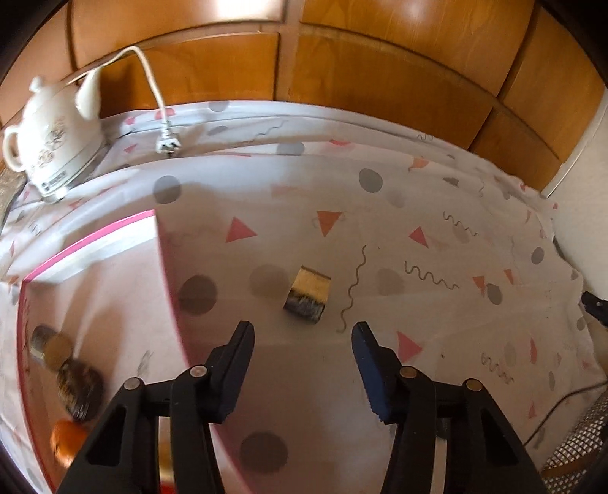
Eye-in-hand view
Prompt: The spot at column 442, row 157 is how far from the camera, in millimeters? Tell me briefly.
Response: Somewhere near 324 millimeters.

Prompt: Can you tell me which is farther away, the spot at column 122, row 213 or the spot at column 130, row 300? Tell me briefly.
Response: Farther: the spot at column 122, row 213

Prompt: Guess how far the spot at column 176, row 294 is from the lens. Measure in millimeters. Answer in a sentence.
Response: I'd estimate 158 millimeters.

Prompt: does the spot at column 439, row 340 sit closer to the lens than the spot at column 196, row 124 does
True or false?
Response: True.

